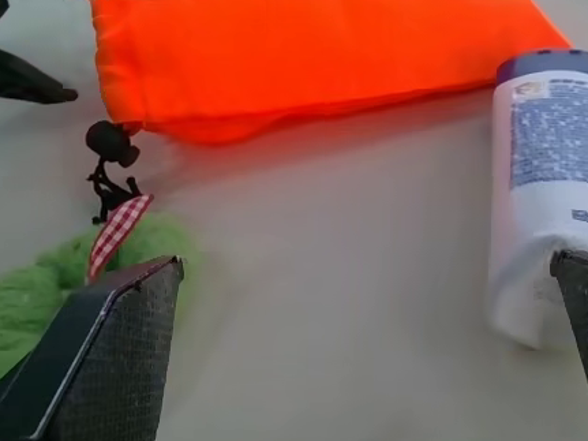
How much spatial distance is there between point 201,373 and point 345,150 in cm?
11.5

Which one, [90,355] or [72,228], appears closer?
[90,355]

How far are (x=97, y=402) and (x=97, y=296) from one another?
0.050 ft

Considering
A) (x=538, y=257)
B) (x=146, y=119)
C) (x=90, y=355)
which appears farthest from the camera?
(x=146, y=119)

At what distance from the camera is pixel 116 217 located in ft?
0.608

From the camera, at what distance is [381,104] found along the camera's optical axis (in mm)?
234

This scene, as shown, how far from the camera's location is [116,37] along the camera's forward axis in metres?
0.224

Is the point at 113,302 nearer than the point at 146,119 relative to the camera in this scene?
Yes

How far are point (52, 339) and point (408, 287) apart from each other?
0.119 metres

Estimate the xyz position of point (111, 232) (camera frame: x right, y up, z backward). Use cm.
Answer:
(-6.0, -0.4, -18.1)

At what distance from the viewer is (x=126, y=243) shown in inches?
7.21

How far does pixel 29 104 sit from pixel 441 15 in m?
0.231

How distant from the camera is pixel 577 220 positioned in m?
0.137

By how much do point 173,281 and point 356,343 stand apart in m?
0.071

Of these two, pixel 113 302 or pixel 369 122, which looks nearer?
pixel 113 302

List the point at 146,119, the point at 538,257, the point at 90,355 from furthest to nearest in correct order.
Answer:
1. the point at 146,119
2. the point at 538,257
3. the point at 90,355

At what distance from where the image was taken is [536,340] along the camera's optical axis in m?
0.141

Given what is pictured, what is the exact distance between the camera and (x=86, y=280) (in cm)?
17.4

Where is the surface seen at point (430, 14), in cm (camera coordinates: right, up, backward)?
(5.9, 8.9, -23.2)

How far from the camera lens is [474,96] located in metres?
0.240

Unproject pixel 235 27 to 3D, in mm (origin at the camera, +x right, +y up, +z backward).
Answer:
(-24, 80, -229)

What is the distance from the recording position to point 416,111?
24.0cm
